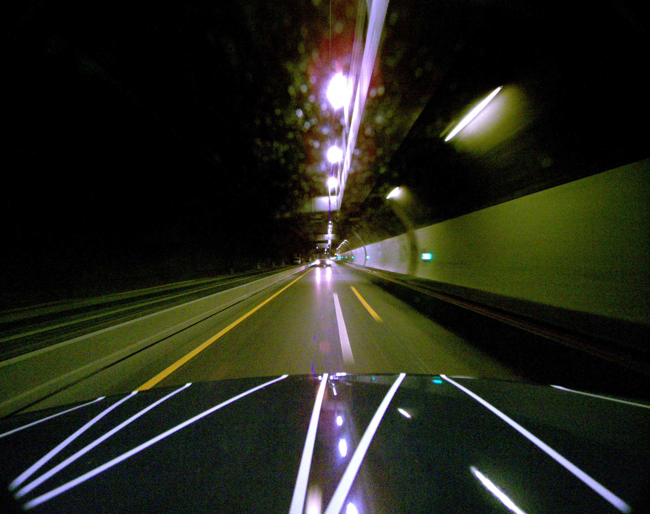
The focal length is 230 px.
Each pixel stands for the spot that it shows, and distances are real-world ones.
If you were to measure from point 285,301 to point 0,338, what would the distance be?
23.3 ft

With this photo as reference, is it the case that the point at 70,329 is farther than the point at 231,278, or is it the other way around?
the point at 231,278

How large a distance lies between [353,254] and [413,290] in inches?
1729

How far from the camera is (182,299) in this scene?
10275 mm

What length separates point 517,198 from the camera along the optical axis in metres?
6.66

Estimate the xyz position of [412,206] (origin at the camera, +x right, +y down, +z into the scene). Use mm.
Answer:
(4945, -3047, 13126)

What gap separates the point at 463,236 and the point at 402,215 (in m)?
6.07

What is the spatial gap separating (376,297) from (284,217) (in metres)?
13.3

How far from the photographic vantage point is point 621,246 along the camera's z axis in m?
4.56

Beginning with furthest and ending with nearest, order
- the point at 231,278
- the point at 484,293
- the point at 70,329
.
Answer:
1. the point at 231,278
2. the point at 484,293
3. the point at 70,329

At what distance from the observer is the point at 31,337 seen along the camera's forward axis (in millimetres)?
5379

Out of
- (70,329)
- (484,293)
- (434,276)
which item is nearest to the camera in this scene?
(70,329)

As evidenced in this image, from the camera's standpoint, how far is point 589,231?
5090 millimetres

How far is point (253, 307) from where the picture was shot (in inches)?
318

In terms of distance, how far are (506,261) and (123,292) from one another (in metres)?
17.2

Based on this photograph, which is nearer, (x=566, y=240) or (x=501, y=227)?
(x=566, y=240)

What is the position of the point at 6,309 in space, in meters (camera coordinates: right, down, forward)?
(-10.72, 1.67, 7.65)

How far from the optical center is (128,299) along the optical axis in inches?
413

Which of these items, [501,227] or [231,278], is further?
[231,278]

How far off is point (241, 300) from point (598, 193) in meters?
10.1

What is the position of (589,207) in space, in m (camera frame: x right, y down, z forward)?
(5.78, -1.14, 5.01)

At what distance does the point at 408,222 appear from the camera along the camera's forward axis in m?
15.2

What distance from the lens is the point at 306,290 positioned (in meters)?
11.9
